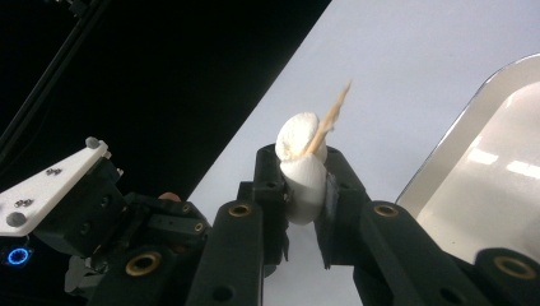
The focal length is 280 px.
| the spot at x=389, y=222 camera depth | 0.066 m. |
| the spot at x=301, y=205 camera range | 0.088 m. |
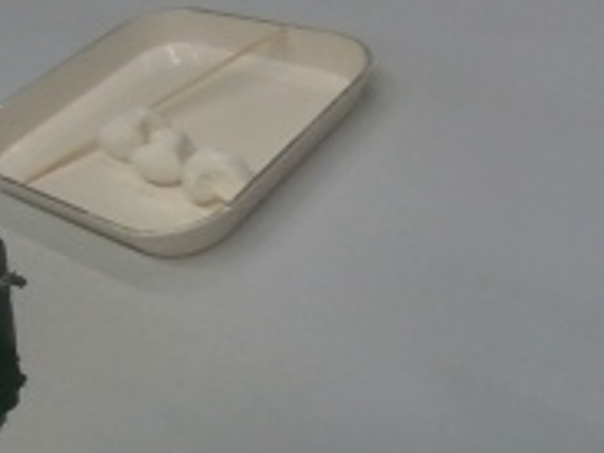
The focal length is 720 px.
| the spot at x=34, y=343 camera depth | 0.244 m. |
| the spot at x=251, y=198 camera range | 0.266 m. |
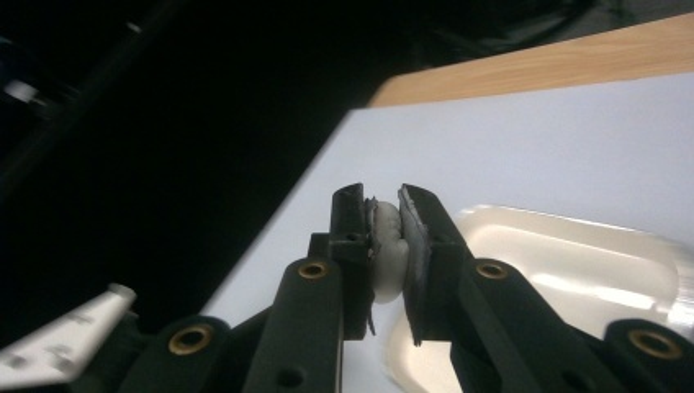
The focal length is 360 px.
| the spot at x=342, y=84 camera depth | 1.148 m. |
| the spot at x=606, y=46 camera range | 0.348 m. |
